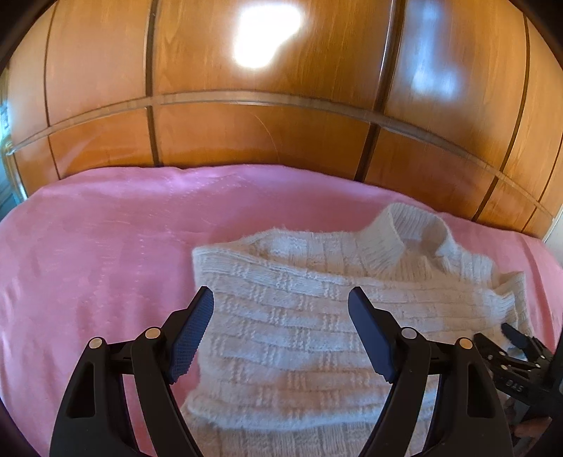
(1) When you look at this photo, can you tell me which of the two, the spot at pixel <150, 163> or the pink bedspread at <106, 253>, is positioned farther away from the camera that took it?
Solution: the spot at pixel <150, 163>
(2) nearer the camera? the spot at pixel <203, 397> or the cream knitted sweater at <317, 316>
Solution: the spot at pixel <203, 397>
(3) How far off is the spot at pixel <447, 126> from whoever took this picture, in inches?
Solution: 11.1 in
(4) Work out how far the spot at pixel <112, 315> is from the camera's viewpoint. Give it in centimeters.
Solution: 14.7 cm
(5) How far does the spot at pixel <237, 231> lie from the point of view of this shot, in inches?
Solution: 9.6 in
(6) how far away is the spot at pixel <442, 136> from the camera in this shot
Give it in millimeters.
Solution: 300 mm
